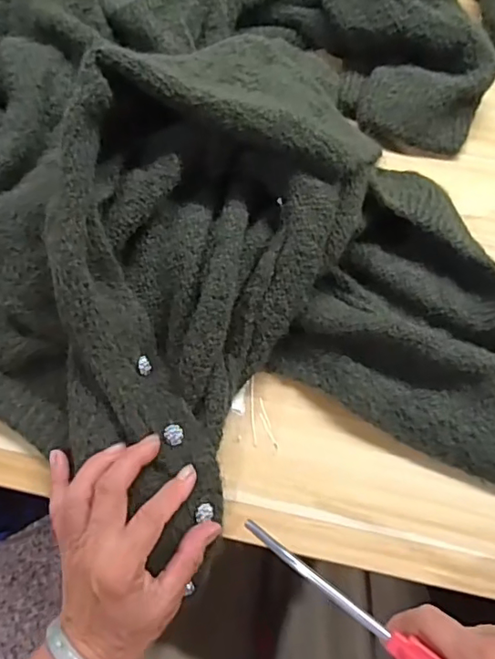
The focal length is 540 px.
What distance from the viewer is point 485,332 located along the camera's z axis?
451mm

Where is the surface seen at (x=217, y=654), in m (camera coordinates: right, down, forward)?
(-0.029, 0.307, 0.512)

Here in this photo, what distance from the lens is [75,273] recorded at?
0.374 meters

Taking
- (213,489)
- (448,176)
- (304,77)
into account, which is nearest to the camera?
(213,489)

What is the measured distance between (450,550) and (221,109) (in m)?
0.360

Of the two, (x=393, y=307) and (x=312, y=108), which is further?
(x=393, y=307)

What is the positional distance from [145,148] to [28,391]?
210 mm

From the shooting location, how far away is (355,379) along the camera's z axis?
428 mm

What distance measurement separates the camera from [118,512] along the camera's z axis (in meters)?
0.352

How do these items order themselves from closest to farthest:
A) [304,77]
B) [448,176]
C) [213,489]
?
[213,489]
[304,77]
[448,176]

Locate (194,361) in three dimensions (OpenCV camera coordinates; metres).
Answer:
(-0.039, 0.023, 0.394)

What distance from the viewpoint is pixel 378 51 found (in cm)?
56.1

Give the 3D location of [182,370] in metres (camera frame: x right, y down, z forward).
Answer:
(-0.048, 0.030, 0.395)

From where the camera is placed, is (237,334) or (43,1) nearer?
(237,334)

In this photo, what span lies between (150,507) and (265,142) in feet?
0.895

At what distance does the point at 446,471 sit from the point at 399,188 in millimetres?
246

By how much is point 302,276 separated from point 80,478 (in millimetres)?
215

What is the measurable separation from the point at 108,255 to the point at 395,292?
24.5 cm

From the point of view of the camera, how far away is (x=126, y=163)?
418 millimetres

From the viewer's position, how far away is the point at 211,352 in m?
0.399

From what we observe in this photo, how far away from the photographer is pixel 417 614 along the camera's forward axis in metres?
0.309

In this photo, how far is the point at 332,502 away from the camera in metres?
0.412

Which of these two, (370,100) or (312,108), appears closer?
(312,108)
